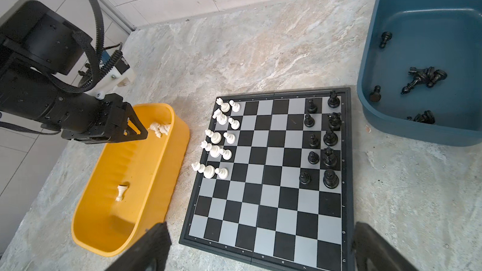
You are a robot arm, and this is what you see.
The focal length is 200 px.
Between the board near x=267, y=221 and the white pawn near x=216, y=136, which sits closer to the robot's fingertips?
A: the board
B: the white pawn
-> A: the board
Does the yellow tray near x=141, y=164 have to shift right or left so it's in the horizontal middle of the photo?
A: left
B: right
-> B: right
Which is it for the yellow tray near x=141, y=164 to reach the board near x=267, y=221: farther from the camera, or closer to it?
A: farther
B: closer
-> B: closer
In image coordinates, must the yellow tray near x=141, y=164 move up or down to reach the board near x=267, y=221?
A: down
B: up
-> A: down
